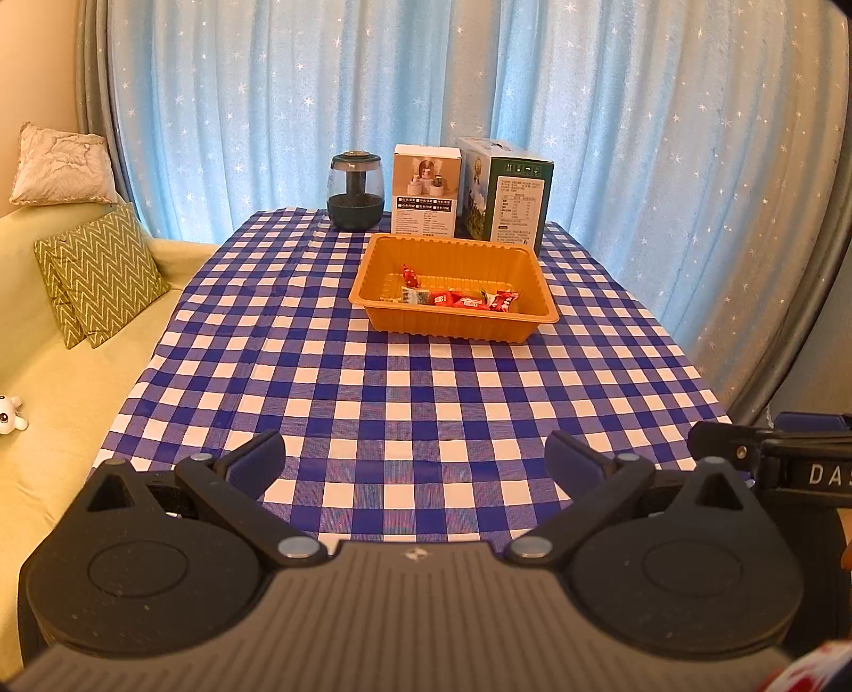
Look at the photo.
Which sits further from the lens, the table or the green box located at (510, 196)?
the green box
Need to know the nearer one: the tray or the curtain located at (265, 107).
the tray
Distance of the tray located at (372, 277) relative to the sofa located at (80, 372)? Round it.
around 99 centimetres
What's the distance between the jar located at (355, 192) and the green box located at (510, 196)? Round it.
around 34 centimetres
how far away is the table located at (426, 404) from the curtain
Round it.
around 105 centimetres
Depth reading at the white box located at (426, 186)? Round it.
around 77 centimetres
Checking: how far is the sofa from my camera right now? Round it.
around 87 centimetres
